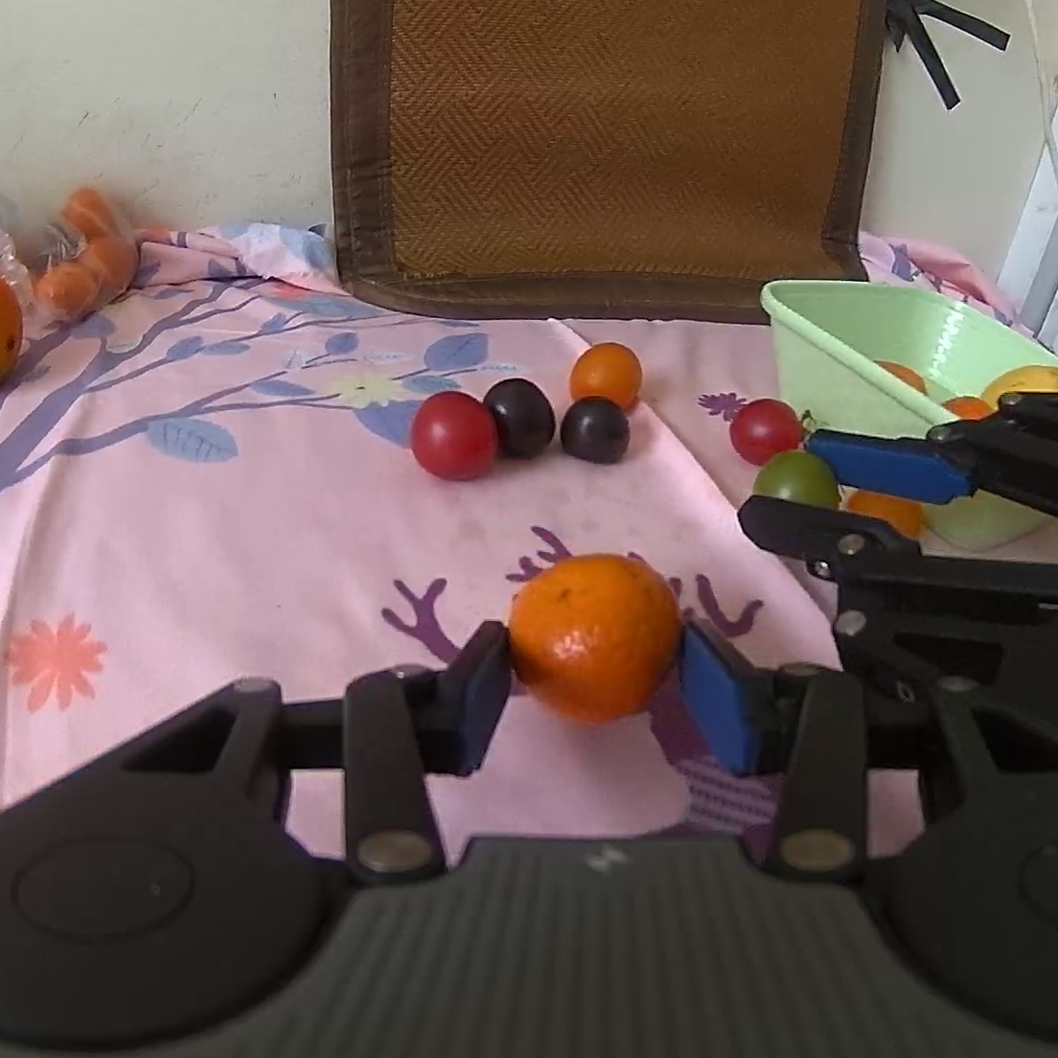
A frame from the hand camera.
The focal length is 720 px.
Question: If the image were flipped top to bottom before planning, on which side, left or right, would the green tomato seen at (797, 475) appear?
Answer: right

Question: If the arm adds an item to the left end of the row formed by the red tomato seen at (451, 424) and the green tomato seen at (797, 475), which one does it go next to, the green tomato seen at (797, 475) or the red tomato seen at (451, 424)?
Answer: the red tomato

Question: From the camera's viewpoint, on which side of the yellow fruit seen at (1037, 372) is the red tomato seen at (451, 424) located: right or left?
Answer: left

